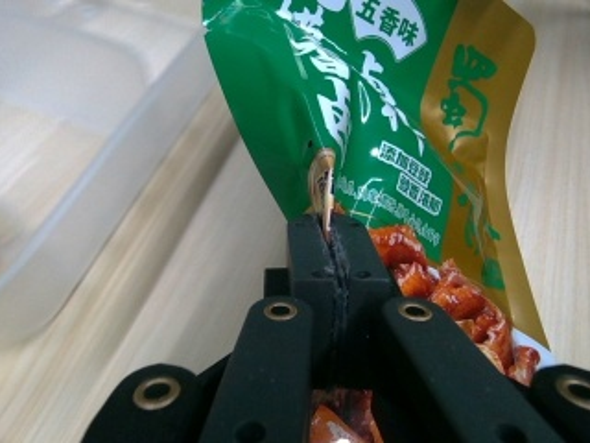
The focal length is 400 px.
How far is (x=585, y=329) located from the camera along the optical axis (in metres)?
0.179

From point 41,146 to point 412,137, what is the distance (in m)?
0.184

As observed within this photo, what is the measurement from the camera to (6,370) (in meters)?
0.151

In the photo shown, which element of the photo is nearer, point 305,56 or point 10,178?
point 305,56

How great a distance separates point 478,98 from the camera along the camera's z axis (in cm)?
18.0

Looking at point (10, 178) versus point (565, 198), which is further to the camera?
point (565, 198)

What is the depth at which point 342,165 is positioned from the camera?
12.3 cm

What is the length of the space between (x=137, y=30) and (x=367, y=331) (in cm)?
25.8

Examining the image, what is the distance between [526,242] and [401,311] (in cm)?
16.0

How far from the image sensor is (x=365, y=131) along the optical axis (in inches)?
5.25

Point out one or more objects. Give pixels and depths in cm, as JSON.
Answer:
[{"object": "green snack pouch", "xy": [377, 102], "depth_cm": 13.8}]

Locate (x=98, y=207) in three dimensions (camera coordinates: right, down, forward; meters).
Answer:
(-0.077, -0.005, 0.154)

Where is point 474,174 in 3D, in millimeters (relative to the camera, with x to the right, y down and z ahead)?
(81, -21, 181)

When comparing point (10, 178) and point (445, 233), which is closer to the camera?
point (445, 233)

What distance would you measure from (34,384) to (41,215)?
3.04 inches

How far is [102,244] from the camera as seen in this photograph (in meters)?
0.174

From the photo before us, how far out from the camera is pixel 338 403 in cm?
8.7

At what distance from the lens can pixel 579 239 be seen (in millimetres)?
203
